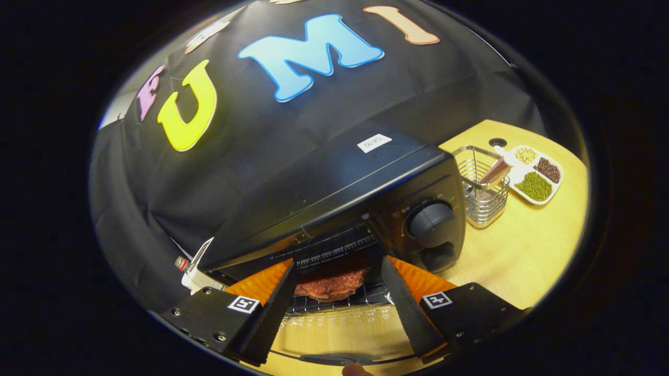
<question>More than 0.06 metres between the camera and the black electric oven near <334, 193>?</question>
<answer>Yes</answer>
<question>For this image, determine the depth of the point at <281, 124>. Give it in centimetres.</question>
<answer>About 38.7 centimetres</answer>
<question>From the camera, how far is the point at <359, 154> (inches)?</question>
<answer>About 6.2 inches</answer>
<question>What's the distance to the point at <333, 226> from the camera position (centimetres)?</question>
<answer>About 10.4 centimetres</answer>
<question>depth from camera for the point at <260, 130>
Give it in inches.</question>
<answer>About 15.4 inches</answer>
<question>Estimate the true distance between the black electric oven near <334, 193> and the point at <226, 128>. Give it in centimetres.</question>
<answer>About 45.6 centimetres</answer>
